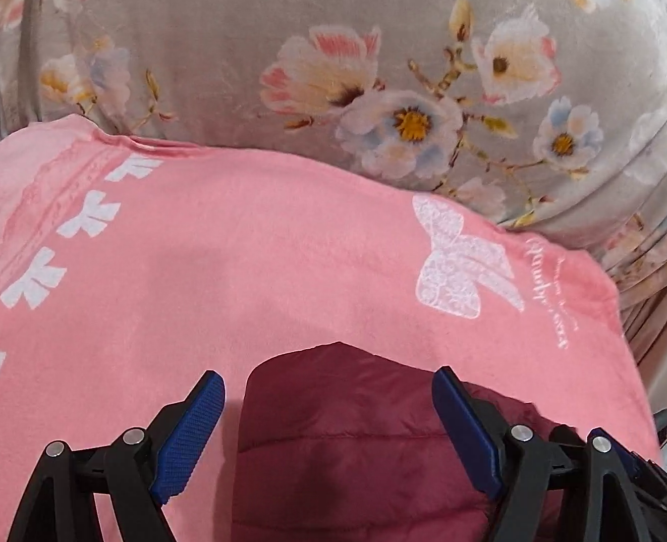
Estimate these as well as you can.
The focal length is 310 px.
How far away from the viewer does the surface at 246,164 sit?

20.3in

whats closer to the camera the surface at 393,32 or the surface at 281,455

The surface at 281,455

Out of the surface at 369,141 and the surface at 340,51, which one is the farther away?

The surface at 369,141

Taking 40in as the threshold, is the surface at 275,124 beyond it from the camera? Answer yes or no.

No

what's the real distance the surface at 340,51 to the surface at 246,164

10.0in

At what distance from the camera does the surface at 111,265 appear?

13.4in

